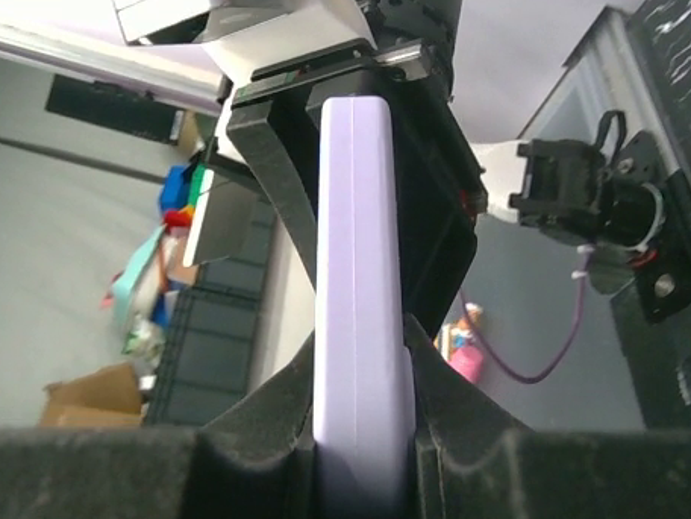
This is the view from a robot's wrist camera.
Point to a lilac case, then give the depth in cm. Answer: (355, 252), 9 cm
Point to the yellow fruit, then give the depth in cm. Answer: not in frame
